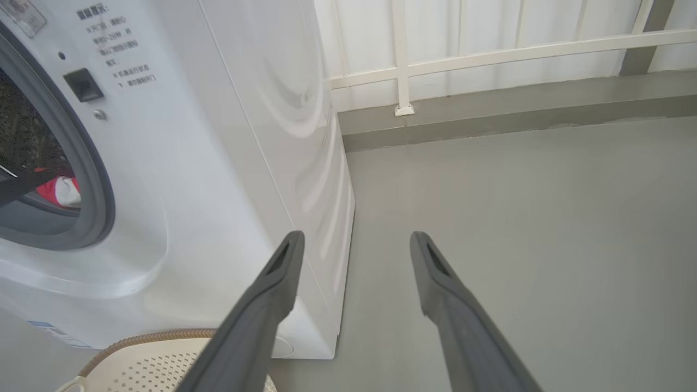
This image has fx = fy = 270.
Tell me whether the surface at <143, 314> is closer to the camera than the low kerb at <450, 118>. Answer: Yes.
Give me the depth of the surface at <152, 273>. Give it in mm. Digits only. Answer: 334
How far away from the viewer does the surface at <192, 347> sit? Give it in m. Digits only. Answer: 0.421
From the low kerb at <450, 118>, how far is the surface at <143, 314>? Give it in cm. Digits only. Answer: 105.1
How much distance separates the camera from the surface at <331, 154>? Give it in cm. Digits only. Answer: 55.3
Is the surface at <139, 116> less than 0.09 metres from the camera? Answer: No.
